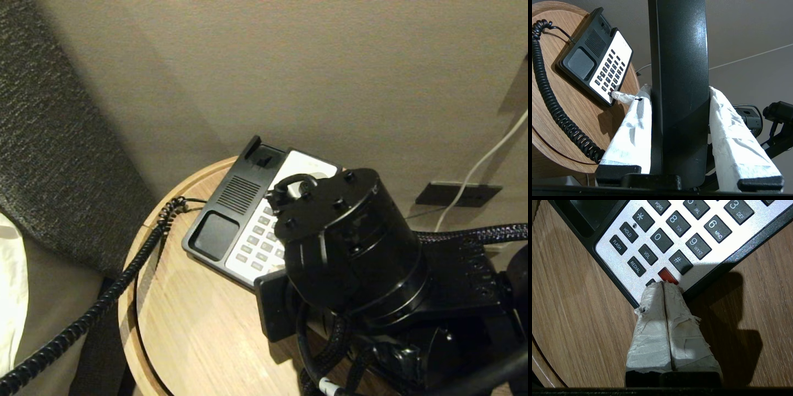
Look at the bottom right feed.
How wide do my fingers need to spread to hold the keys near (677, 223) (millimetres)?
About 10 mm.
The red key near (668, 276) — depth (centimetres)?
Its depth is about 12.7 cm.
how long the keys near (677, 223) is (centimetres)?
1.5 cm, roughly.
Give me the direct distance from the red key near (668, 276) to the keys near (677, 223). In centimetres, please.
About 3.6 cm apart.
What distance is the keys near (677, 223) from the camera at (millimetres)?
117 mm or so.
